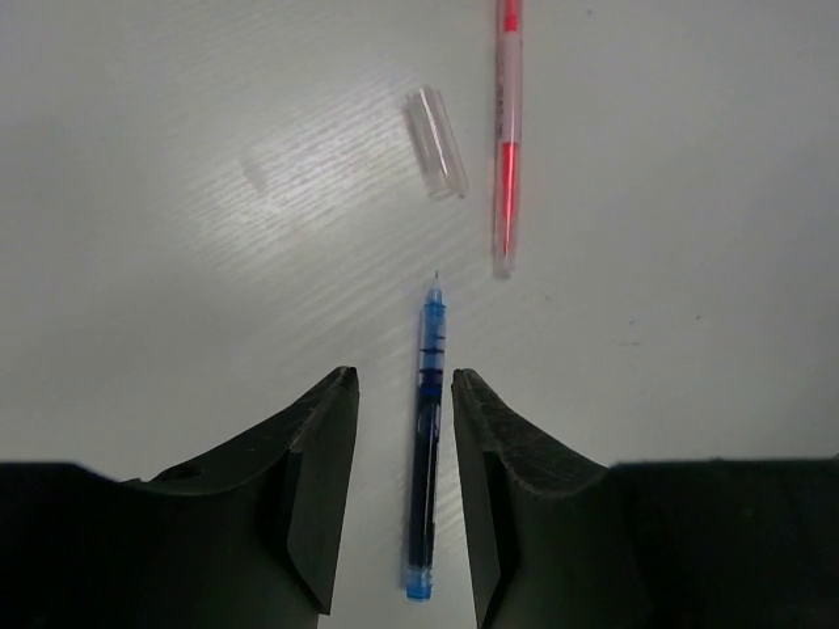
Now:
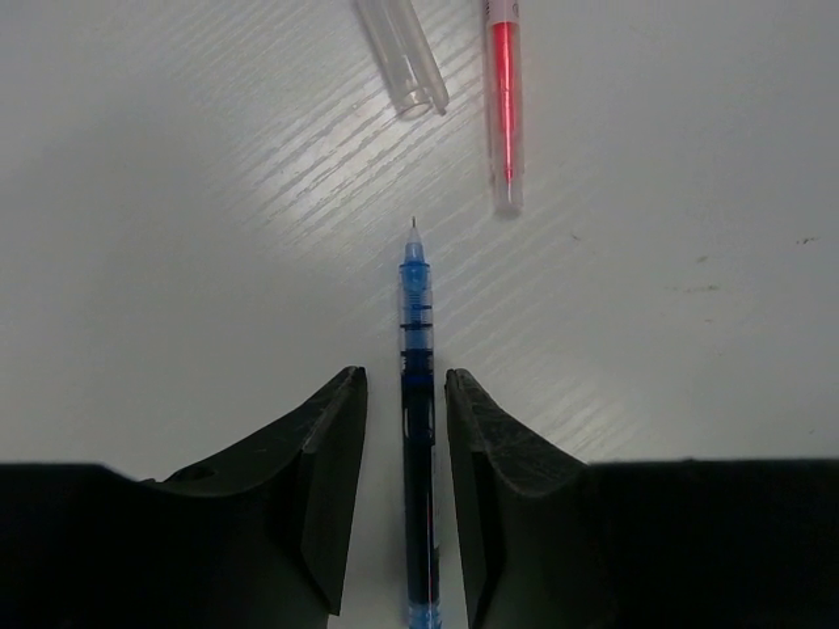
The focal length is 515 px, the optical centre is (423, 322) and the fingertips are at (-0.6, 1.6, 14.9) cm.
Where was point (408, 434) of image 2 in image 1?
[420, 433]
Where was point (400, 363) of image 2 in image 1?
[417, 379]
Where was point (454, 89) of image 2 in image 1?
[472, 182]
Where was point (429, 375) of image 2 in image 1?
[439, 389]
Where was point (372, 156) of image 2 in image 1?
[406, 223]
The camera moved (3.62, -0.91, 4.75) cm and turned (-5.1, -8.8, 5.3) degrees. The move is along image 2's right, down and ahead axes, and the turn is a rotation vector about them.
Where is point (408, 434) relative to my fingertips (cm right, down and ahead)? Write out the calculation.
Same point in image 1: (420, 433)
Lens distortion: small
With the camera's turn undone = (420, 433) rotated by (5.1, 8.8, -5.3) degrees = (507, 383)
Shift in x = 507 - 408 = 99 px
Pixels from centre = 507 - 423 = 84 px
Depth = (focal length · move right - pixels from centre · move ahead) / shift = (515 · 3.62 - 84 · 4.75) / 99 = (1864.3 - 399) / 99 = 1465.3 / 99 = 14.8 cm
Right of the camera = (x - centre x) · depth / focal length = (408 - 423) · 14.8 / 515 = -0.4 cm
Down from the camera = (y - centre y) · depth / focal length = (434 - 322) · 14.8 / 515 = 3.2 cm
From the fingertips = (right, down, depth) - fingertips = (-0.4, 3.2, 14.8) - (-0.6, 1.6, 14.9) = (0.2, 1.6, -0.1) cm
Between the fingers? yes
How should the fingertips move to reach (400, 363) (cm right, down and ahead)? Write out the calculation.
Same point in image 1: (417, 379)
Lens distortion: small
With the camera's turn undone = (417, 379) rotated by (5.1, 8.8, -5.3) degrees = (500, 330)
Shift in x = 500 - 400 = 100 px
Pixels from centre = 500 - 423 = 77 px
Depth = (focal length · move right - pixels from centre · move ahead) / shift = (515 · 3.62 - 77 · 4.75) / 100 = (1864.3 - 365.75) / 100 = 1498.55 / 100 = 15.0 cm
Right of the camera = (x - centre x) · depth / focal length = (400 - 423) · 15.0 / 515 = -0.7 cm
Down from the camera = (y - centre y) · depth / focal length = (363 - 322) · 15.0 / 515 = 1.2 cm
From the fingertips = (right, down, depth) - fingertips = (-0.7, 1.2, 15.0) - (-0.6, 1.6, 14.9) = (-0.1, -0.4, 0.1) cm
Between the fingers? yes
